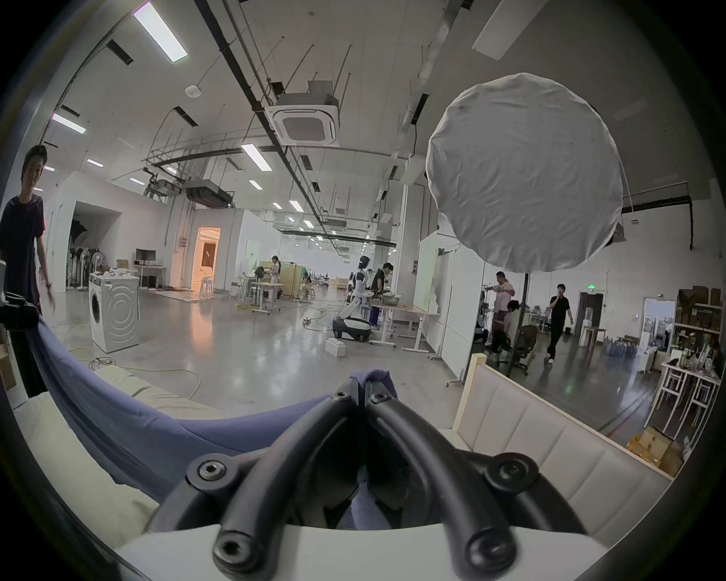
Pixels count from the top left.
- What's the camera's distance to point (283, 313)? Roughly is fine. Write numbers in words.
- Seventeen feet.
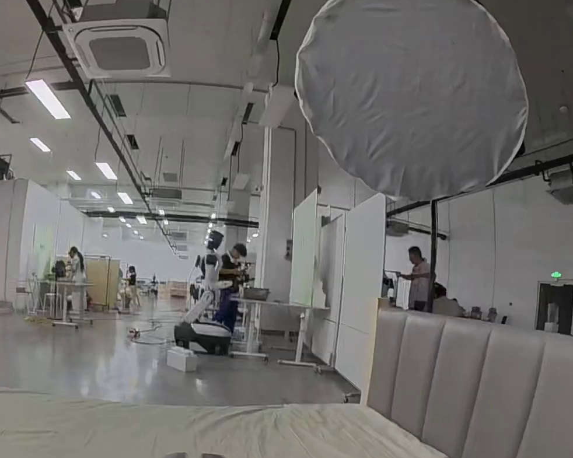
- What's the camera's distance to point (154, 69)? Roughly is fine. Write numbers in words.
- Eleven feet.
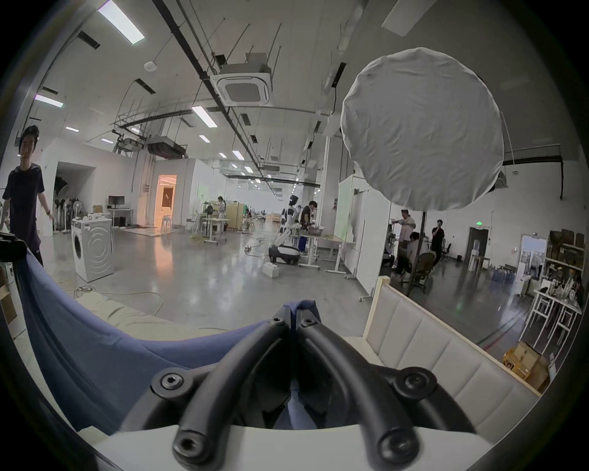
- What's the camera's distance to point (206, 111)? Roughly is fine. Write numbers in words.
- Ten feet.
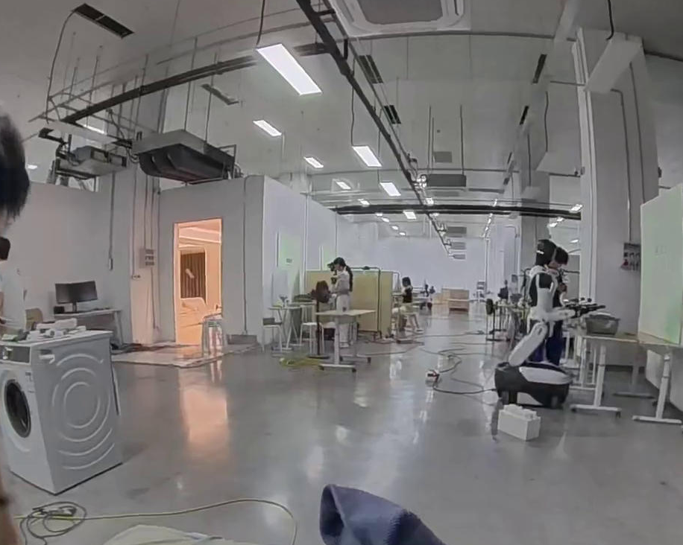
- What's the camera's distance to point (468, 424)? Roughly is fine. Write numbers in words.
- Ten feet.
